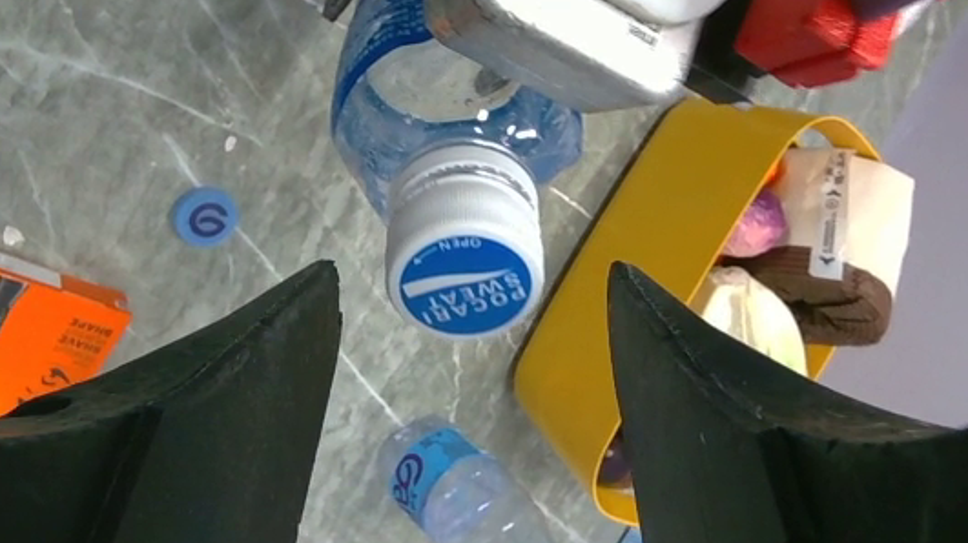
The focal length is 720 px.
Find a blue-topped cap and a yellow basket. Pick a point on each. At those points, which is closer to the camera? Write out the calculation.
Blue-topped cap: pixel (205, 214), depth ~ 37.3 cm
Yellow basket: pixel (708, 159), depth ~ 48.3 cm
Depths: 37.3 < 48.3
Closer: blue-topped cap
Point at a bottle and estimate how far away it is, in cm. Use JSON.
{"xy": [453, 487], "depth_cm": 45.0}
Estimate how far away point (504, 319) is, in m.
0.134
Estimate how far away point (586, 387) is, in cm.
47.6
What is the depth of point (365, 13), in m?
0.184
